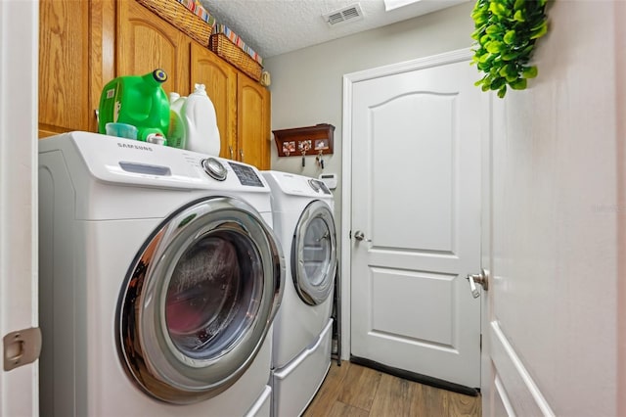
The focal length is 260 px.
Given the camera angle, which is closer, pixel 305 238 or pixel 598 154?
pixel 598 154

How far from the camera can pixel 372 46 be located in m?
1.90

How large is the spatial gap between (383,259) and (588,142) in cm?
157

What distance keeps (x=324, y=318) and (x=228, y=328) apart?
0.79 meters

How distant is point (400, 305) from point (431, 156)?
102 centimetres

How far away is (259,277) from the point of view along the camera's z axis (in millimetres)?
988

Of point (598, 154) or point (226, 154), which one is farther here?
point (226, 154)

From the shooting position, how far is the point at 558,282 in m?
0.41

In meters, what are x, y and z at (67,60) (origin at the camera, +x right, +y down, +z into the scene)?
(-0.94, -0.57, 1.01)

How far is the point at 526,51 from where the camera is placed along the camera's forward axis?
0.47 m

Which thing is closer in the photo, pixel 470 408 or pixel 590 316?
pixel 590 316

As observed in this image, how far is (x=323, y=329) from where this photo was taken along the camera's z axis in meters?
1.62

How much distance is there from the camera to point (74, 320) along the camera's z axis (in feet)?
1.96

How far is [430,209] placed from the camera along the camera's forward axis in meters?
1.72

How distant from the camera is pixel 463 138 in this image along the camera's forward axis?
1646mm

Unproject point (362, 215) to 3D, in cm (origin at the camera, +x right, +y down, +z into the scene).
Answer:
(36, 5, 191)

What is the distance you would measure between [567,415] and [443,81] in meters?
1.78

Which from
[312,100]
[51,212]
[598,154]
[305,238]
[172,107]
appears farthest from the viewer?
[312,100]

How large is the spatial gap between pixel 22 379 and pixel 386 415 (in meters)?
1.58

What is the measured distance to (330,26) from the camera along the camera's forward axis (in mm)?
1851

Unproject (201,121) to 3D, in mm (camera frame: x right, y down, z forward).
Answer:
(-479, -370, 1129)

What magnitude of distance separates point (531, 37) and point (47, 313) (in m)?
1.18

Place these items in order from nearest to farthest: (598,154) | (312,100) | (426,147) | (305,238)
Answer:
1. (598,154)
2. (305,238)
3. (426,147)
4. (312,100)
